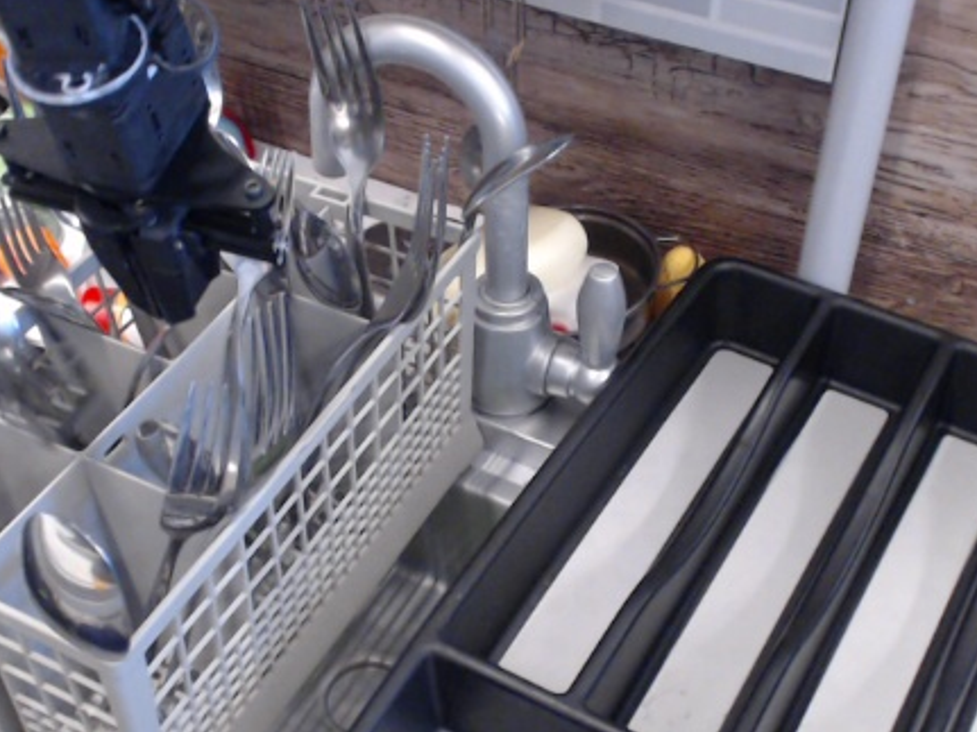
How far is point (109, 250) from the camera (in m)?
0.459
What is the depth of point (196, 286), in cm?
48.5
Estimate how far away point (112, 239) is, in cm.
45.6
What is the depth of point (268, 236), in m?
0.442
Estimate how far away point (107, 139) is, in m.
0.413
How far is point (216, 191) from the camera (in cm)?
42.9
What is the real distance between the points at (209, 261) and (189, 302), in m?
0.021
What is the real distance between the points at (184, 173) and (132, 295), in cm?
6.6
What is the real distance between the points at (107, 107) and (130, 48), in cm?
1.8
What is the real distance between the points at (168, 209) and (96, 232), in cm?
2.8
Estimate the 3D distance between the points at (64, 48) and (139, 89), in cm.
2.9
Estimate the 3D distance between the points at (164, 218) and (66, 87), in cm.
6.1
